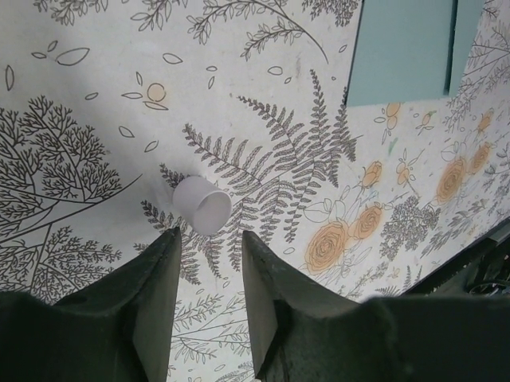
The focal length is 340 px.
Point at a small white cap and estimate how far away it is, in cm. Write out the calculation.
Location: (202, 202)
Edges: (180, 182), (223, 225)
Size in pixels = sqrt((223 - 180)**2 + (225 - 182)**2) = 61 px
Actual size ~ 2.7 cm
Depth = focal length * actual size / size in pixels = 340 * 2.7 / 61 = 15.0 cm
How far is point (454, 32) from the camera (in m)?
0.21
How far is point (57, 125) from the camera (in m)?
0.12
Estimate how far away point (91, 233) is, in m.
0.14
